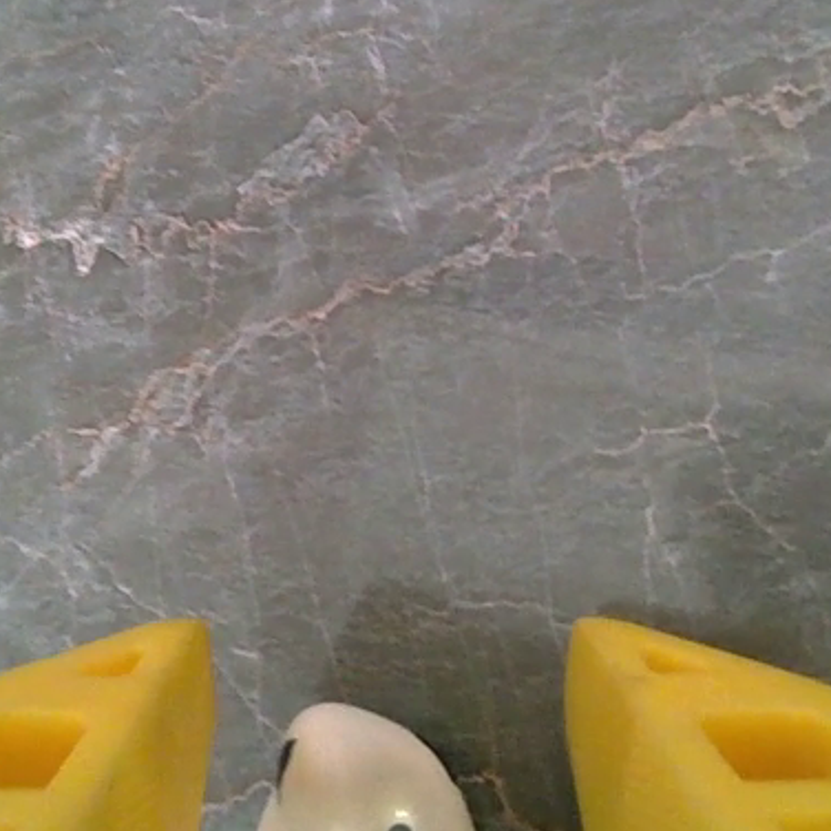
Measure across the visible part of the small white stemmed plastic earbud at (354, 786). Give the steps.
True span ≈ 2.1 cm
Opposite edges: (275, 786), (456, 786)
Span in the image = 456 - 275 = 181 px
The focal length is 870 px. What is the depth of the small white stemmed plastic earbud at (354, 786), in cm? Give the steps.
Depth = focal length · true span / span in the image = 870 · 2.1 / 181 = 10.1 cm
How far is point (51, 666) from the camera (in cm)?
7.9
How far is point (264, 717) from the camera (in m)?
0.110
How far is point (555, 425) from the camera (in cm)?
10.2
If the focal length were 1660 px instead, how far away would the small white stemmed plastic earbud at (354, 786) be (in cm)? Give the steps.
Depth = focal length · true span / span in the image = 1660 · 2.1 / 181 = 19.3 cm
